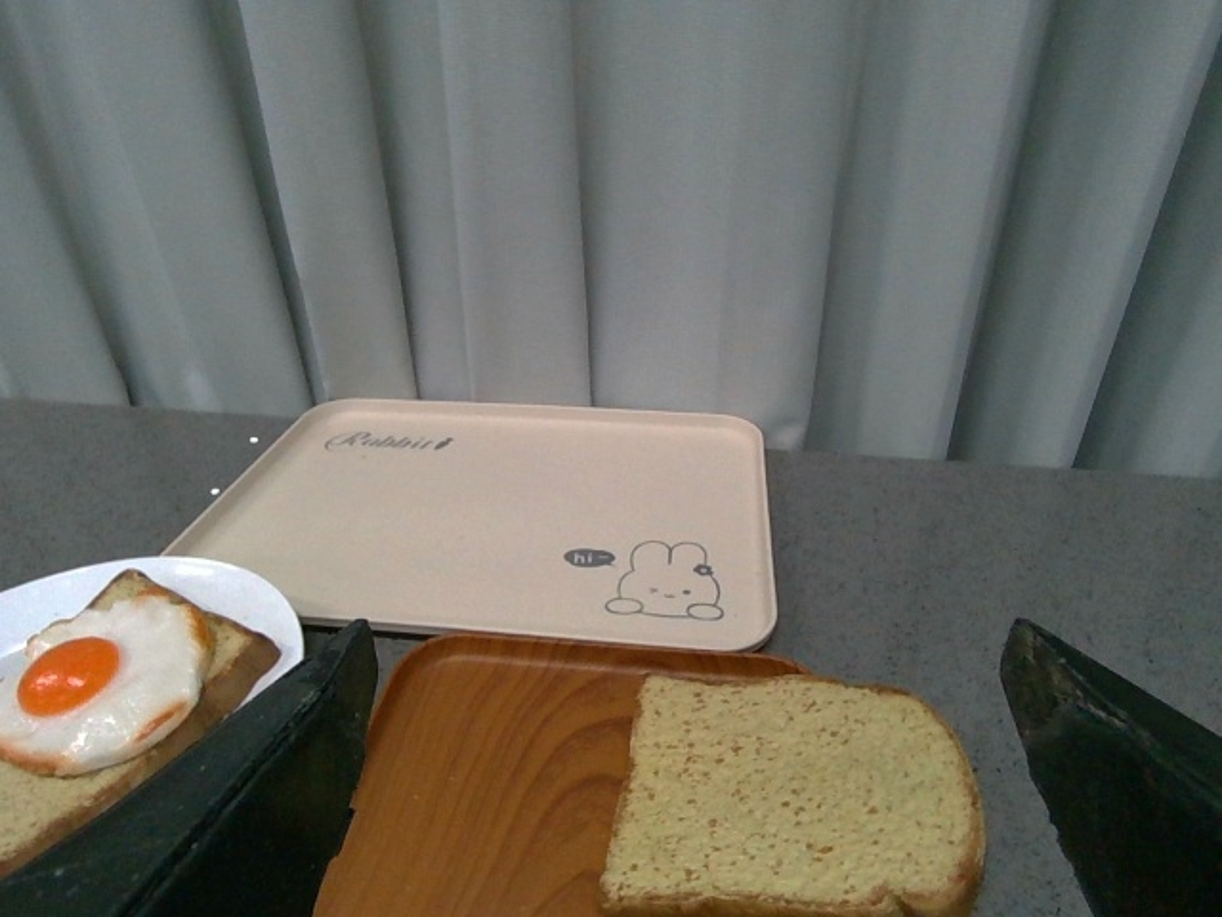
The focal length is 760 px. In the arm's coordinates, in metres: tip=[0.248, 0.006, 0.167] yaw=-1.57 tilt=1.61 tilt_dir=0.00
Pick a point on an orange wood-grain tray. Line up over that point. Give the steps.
Orange wood-grain tray: pixel (497, 765)
Where the gripper would land: below the image
Error right in the image: about -0.069 m
Error up in the image: about 0.172 m
Image right, in the arm's axes = (cos(yaw), sin(yaw)) = (cos(-1.57), sin(-1.57)) = (0.001, -1.000)
Image up, in the arm's axes = (-sin(yaw), cos(yaw)) = (1.000, 0.001)
Move = error right * image right + error up * image up = -0.069 * (0.001, -1.000) + 0.172 * (1.000, 0.001) = (0.172, 0.069) m
New position = tip + move = (0.248, 0.006) + (0.172, 0.069) = (0.420, 0.075) m
Distance to move = sqrt(0.172^2 + 0.069^2) = 0.185 m
Lined up already (within 0.02 m)? 0.185 >= 0.02, so no
